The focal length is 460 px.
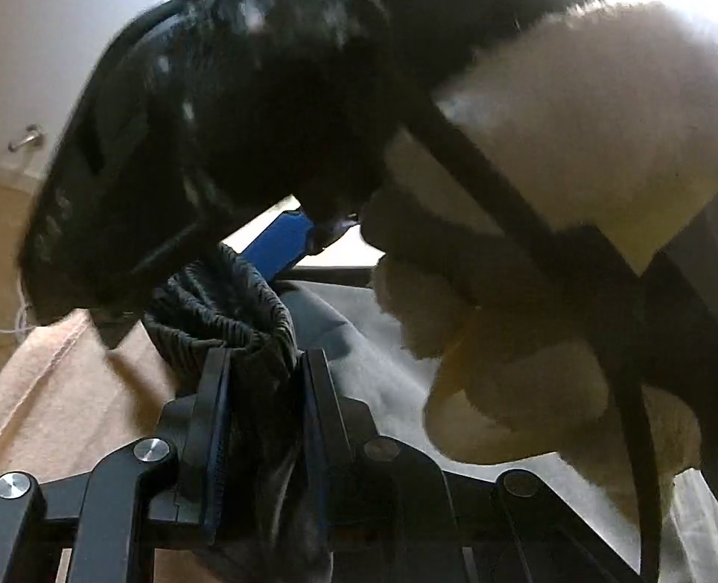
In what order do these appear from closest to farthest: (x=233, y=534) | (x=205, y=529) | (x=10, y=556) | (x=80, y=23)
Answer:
(x=10, y=556) < (x=205, y=529) < (x=233, y=534) < (x=80, y=23)

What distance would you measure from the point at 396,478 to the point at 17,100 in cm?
89.0

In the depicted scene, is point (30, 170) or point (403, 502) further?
point (30, 170)

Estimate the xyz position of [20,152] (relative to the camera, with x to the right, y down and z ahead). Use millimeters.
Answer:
(-636, -257, 668)

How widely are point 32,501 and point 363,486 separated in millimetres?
56

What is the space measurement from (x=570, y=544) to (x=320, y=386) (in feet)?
0.21

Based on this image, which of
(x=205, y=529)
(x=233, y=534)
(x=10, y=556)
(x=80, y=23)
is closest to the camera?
(x=10, y=556)

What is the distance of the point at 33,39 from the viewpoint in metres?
0.53

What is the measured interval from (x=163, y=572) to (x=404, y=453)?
7.7cm

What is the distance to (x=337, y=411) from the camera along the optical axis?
94 mm

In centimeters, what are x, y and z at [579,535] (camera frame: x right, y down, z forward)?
(3.8, 4.0, 6.1)

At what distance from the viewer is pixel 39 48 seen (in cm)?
54.1

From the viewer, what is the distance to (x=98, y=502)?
2.31 inches

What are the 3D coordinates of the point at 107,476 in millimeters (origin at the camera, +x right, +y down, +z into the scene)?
(-41, 33, 65)

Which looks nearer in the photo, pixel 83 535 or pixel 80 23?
pixel 83 535

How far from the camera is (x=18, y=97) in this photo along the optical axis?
0.60 meters

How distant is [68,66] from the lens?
564 millimetres

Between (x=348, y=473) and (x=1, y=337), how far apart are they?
639 mm

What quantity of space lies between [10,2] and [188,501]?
850mm

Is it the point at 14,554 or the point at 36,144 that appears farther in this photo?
the point at 36,144

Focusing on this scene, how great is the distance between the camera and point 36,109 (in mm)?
614

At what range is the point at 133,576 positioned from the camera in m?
0.05

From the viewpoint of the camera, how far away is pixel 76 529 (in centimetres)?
5.8
